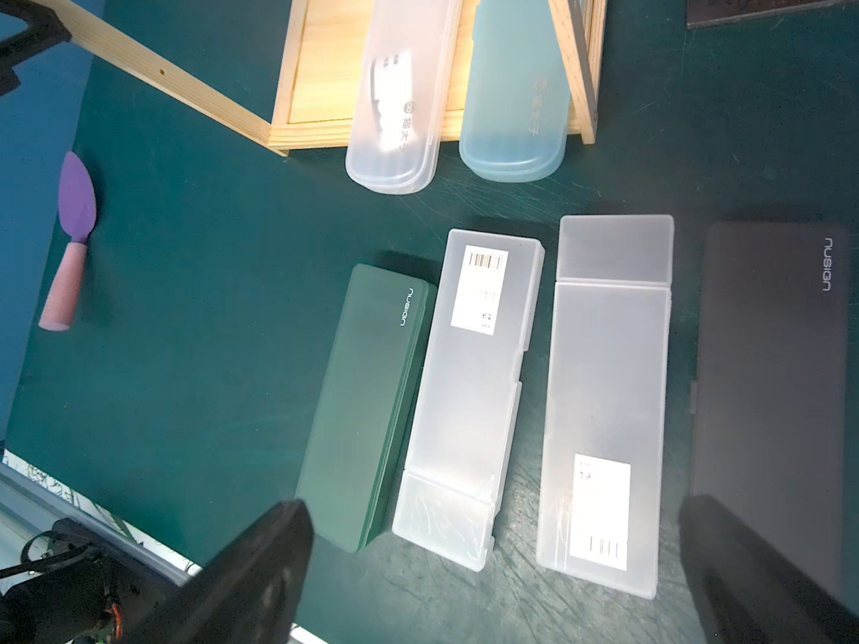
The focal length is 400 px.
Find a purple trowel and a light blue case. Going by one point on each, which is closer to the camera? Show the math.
Purple trowel: at (75, 190), depth ≈ 51.3 cm
Light blue case: at (515, 116), depth ≈ 27.4 cm
Comparison: 27.4 < 51.3
Closer: light blue case
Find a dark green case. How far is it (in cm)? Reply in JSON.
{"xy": [370, 386], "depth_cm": 31.0}
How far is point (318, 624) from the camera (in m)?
0.327
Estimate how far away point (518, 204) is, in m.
0.309
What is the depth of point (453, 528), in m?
0.273
